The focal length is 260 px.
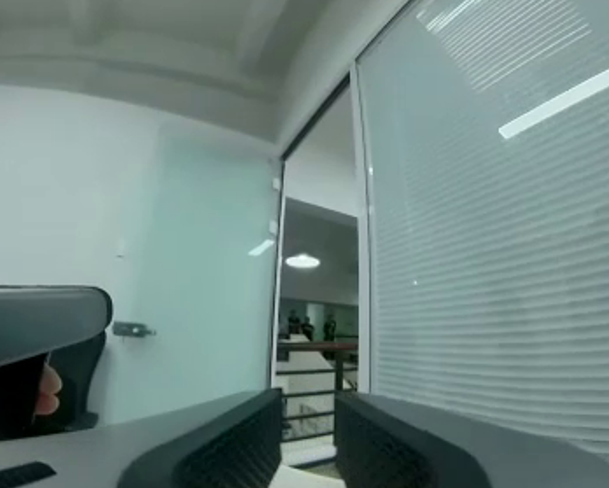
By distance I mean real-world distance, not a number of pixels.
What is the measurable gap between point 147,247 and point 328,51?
1693mm

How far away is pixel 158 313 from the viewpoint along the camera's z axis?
1341 millimetres

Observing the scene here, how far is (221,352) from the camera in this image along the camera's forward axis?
145.0 cm

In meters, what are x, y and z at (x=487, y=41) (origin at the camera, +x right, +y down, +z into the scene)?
(0.518, -0.587, 0.564)

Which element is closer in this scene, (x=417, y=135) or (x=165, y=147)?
(x=417, y=135)

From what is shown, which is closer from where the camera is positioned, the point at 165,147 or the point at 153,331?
the point at 153,331

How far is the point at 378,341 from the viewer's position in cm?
76.6

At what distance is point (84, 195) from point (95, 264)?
43.6cm

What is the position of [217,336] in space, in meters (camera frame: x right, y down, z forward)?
(-0.514, 0.547, 1.465)

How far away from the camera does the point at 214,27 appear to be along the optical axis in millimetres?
1937

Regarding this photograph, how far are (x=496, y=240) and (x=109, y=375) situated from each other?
5.755 feet

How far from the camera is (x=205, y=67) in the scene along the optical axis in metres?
2.083

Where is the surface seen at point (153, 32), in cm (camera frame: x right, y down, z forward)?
(-137.3, -195.9, 187.3)

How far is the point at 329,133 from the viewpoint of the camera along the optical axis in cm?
223.6

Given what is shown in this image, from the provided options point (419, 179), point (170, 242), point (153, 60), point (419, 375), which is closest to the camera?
point (419, 375)

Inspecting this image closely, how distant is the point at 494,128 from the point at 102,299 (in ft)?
2.562

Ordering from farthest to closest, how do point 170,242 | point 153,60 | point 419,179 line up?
point 153,60
point 170,242
point 419,179

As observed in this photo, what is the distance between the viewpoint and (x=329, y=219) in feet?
8.373

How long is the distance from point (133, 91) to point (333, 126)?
166.1cm

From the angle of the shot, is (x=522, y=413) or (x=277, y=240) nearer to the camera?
(x=522, y=413)

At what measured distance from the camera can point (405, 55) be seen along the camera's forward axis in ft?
2.893

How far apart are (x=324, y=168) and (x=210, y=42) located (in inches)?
63.89

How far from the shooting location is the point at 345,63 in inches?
49.62
